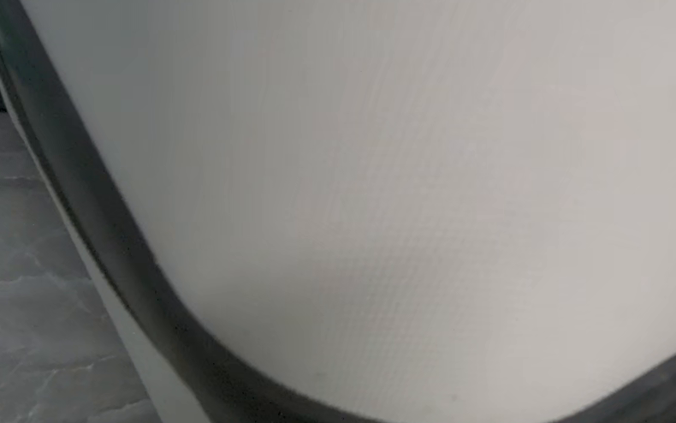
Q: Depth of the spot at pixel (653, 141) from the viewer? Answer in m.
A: Depth: 0.064 meters.
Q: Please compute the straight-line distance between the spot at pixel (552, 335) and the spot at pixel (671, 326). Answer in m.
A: Roughly 0.028 meters in a straight line.
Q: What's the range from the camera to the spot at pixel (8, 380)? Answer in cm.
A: About 21.8 centimeters.
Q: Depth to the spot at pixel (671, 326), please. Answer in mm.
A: It's 83 millimeters away.
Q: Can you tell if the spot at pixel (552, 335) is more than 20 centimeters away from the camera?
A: Nope.
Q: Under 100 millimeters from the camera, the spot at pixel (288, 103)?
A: Yep.
